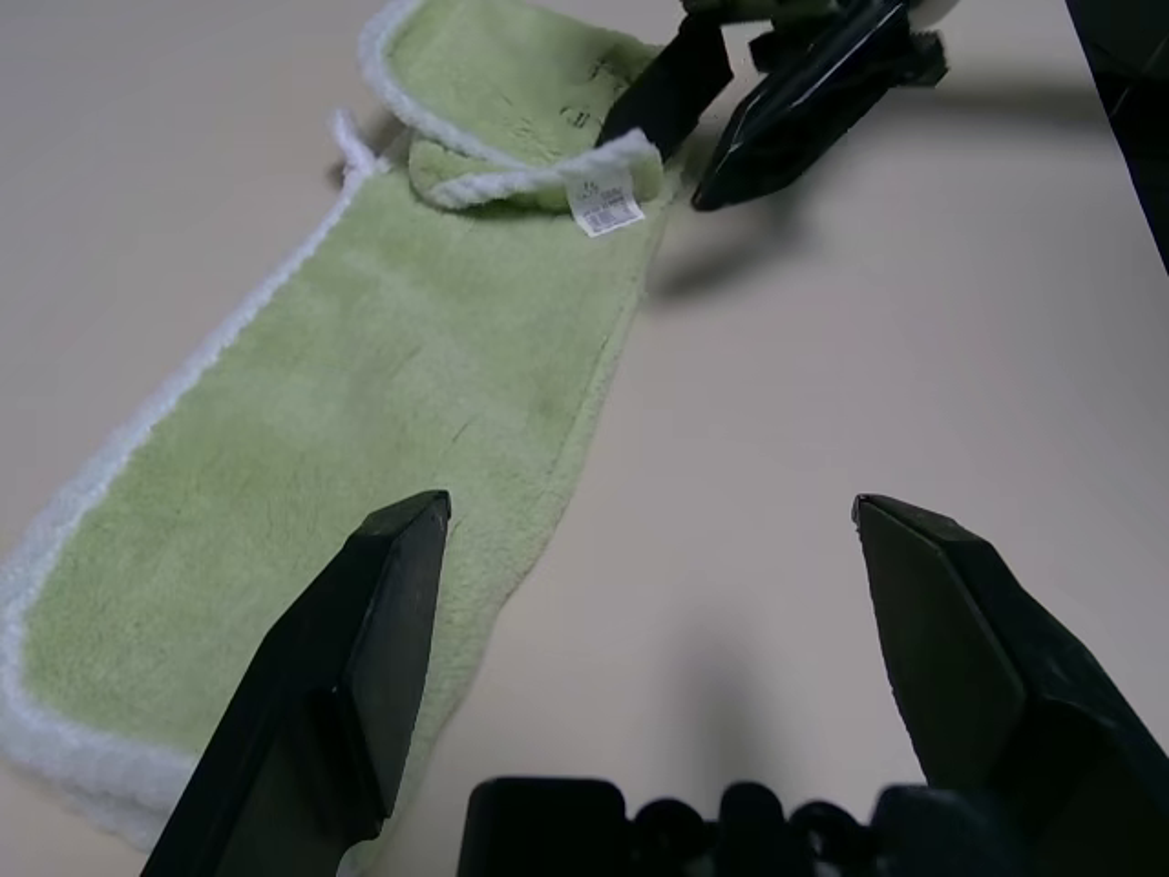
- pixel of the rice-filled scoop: no rice-filled scoop in this image
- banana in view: no
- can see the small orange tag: no
